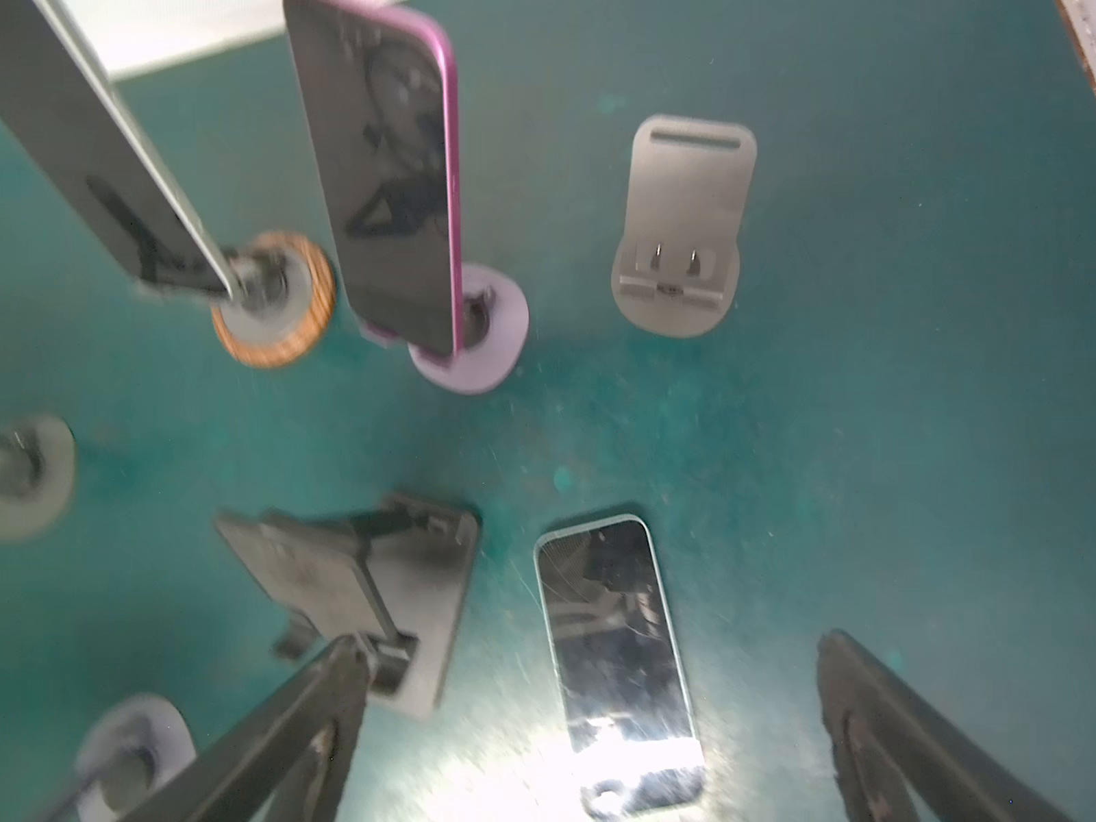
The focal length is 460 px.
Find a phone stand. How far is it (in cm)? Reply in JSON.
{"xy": [475, 369], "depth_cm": 32.1}
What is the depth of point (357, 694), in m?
0.086
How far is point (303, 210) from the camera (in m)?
0.367
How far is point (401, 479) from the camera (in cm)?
31.6
